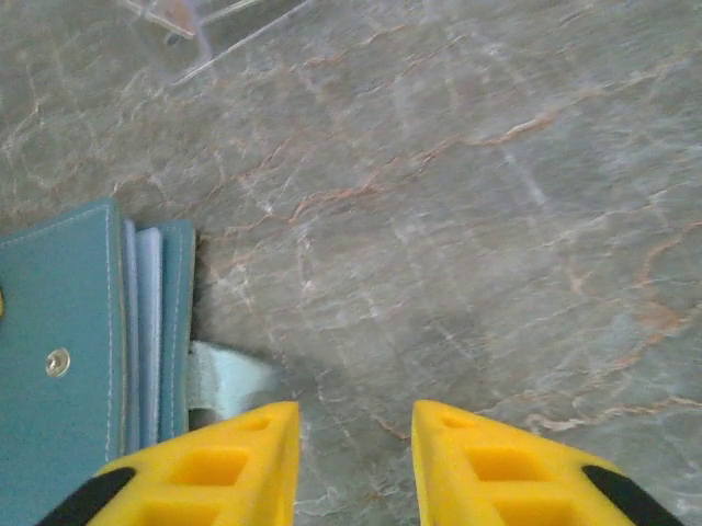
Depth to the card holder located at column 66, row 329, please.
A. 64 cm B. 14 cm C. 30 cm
B. 14 cm

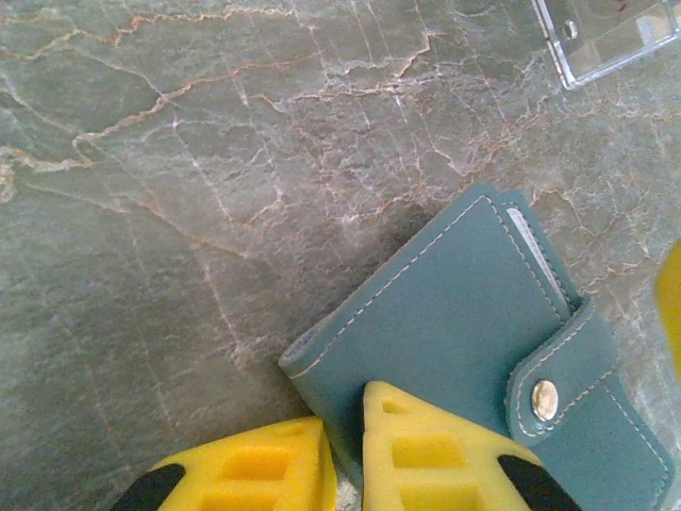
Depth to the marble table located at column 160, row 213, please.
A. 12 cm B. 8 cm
B. 8 cm

